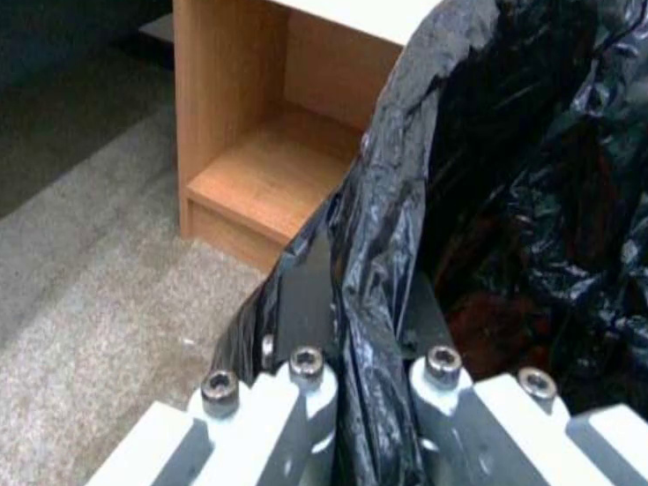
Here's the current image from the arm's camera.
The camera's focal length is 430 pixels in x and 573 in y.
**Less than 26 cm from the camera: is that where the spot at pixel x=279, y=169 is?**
No.

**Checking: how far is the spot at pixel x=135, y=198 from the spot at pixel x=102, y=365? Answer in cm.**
24.8 cm.

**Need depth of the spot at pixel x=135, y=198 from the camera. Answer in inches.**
25.5 in.

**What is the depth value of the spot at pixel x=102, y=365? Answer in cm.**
45.6 cm.

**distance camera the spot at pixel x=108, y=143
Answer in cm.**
73.6 cm.

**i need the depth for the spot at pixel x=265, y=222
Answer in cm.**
55.0 cm.

